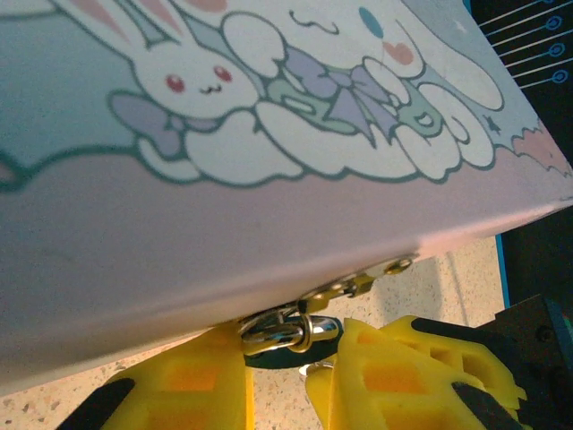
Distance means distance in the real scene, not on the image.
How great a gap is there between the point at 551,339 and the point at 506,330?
1.8cm

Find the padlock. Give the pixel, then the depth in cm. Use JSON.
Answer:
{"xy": [288, 352], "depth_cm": 7.9}

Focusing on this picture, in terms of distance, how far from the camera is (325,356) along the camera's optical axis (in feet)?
0.26

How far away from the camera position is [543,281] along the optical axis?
532 mm

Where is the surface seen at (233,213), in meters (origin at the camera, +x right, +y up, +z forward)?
(-0.007, 0.000, 0.048)

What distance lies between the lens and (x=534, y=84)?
50.8cm

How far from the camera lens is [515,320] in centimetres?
14.8

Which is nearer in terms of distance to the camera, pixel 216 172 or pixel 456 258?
pixel 216 172

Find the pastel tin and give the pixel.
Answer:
(268,180)

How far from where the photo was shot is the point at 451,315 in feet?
1.22

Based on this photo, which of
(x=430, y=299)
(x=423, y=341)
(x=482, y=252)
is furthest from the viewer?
(x=482, y=252)

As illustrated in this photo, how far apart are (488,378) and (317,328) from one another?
0.259 ft

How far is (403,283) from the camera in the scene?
0.993 feet

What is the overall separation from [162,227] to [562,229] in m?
0.63

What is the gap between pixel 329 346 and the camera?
0.08 meters

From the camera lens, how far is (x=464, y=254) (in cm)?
41.4

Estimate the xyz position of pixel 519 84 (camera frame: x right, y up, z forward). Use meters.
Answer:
(0.352, 0.196, 0.519)

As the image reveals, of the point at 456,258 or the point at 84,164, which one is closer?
the point at 84,164
